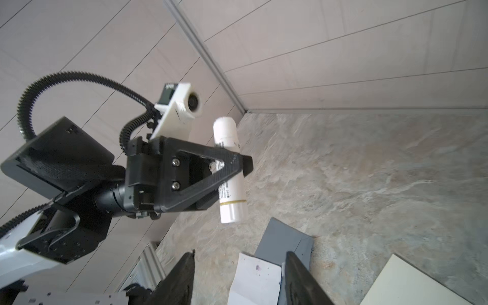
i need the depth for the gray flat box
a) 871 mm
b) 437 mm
b
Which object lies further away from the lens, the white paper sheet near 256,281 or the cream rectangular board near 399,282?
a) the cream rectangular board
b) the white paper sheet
b
